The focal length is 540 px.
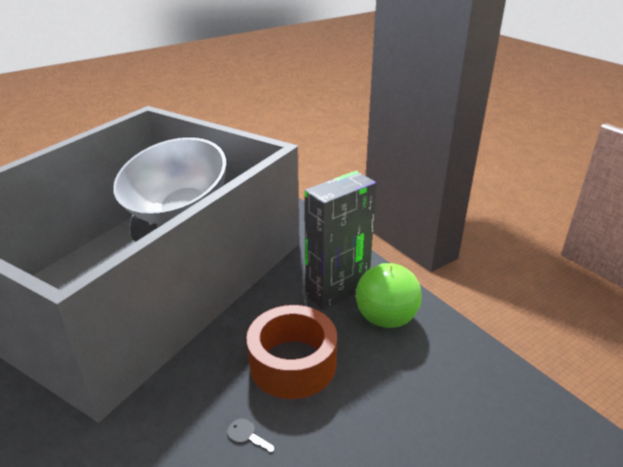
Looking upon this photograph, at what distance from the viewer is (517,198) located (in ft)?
8.728

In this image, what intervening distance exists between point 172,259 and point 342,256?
219 mm

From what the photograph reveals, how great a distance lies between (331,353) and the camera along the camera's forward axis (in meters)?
0.607

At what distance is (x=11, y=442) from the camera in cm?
56.6

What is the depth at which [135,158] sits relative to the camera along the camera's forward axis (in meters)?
0.803

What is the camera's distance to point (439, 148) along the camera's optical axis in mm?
1905

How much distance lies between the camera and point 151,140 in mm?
916

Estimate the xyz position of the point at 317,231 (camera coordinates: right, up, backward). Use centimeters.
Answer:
(0.8, 0.3, -67.3)

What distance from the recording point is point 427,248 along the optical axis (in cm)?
213.5

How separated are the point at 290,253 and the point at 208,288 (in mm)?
188

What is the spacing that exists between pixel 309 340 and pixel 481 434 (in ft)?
0.739

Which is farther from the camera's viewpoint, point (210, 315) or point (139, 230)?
point (139, 230)

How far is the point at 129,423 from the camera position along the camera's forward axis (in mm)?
585

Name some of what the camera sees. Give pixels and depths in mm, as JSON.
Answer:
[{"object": "box", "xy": [338, 236], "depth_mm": 683}, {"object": "key", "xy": [246, 434], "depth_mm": 570}, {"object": "bowl", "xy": [169, 178], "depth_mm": 832}]

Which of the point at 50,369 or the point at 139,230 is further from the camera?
the point at 139,230

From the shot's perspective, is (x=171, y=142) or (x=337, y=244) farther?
(x=171, y=142)

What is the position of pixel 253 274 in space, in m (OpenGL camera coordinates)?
(-0.083, -0.059, -0.773)

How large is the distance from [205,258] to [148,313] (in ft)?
0.327
